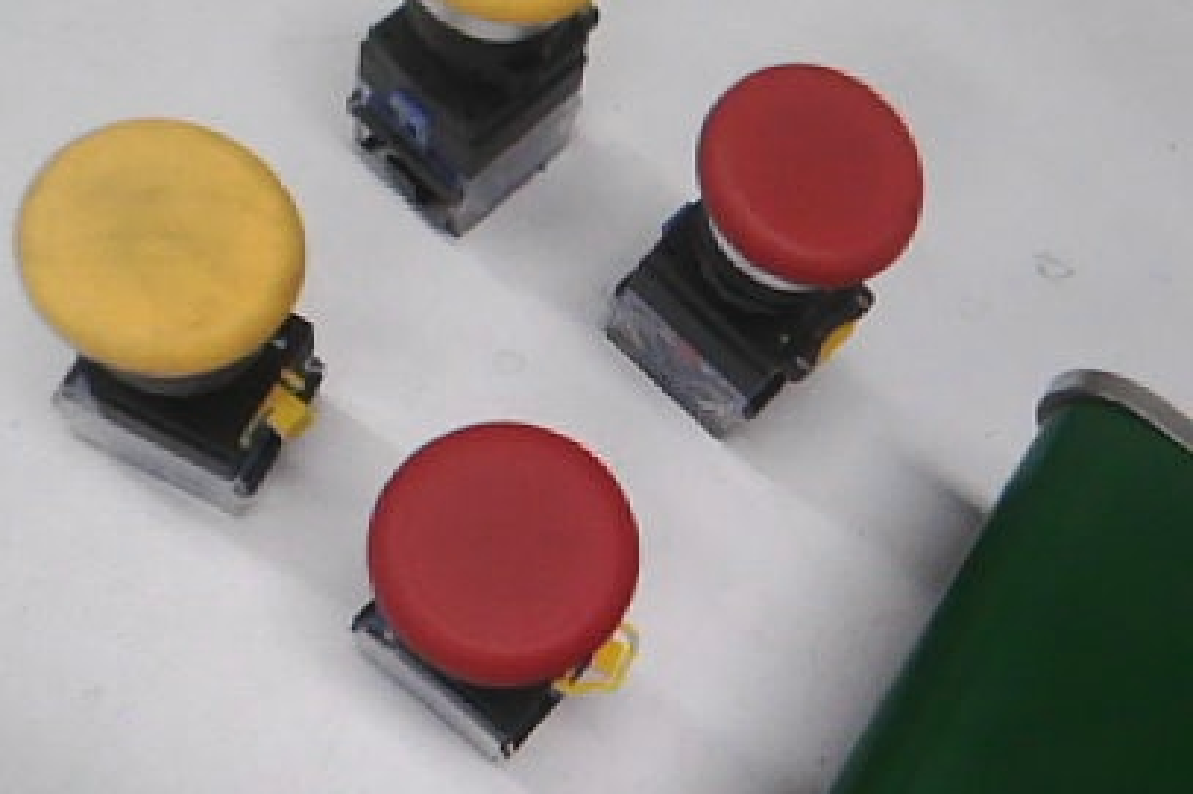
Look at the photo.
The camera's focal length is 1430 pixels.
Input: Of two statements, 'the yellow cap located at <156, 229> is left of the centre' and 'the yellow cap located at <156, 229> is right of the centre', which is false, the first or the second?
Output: The second.
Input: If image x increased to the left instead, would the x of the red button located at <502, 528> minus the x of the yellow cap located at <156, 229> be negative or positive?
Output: Negative.
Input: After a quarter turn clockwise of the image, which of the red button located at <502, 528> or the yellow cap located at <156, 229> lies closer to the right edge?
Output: The yellow cap.
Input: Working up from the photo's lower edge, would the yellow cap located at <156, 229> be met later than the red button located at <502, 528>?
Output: Yes.
